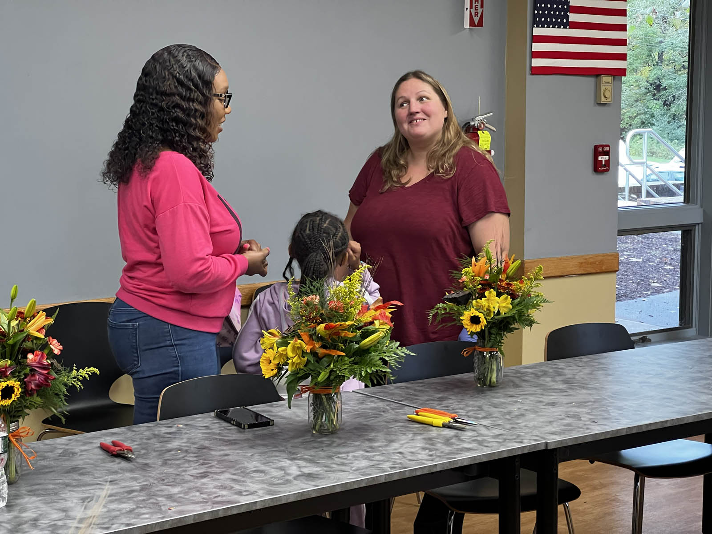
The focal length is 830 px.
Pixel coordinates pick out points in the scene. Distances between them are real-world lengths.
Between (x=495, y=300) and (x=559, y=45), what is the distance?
284 centimetres

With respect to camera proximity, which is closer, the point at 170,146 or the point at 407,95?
the point at 170,146

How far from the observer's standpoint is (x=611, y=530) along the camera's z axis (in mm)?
3443

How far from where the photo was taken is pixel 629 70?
5.59 meters

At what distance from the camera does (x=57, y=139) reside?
12.0 ft

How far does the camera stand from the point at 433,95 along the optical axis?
324cm

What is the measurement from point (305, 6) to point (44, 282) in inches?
72.5

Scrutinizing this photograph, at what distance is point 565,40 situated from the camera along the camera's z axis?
4824mm

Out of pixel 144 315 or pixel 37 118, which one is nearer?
pixel 144 315

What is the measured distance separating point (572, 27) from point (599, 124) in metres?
0.60

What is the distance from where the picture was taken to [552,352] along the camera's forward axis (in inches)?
128

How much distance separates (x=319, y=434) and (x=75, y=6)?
246 cm

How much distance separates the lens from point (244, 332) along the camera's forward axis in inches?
117

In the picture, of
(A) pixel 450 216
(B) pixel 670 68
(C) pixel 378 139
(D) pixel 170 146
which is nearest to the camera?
(D) pixel 170 146

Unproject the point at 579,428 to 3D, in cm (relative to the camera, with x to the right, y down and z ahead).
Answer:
(56, 41, 210)

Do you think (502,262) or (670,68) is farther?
(670,68)

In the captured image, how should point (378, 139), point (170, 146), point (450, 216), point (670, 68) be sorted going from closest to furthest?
point (170, 146) → point (450, 216) → point (378, 139) → point (670, 68)

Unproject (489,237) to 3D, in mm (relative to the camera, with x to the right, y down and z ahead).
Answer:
(510, -112, 3188)

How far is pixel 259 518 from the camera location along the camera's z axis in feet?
5.48

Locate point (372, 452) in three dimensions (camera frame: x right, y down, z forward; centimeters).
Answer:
(4, 43, 193)

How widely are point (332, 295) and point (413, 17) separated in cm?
289

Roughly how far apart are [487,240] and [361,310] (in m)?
1.24

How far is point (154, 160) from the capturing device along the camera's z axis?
2.41 metres
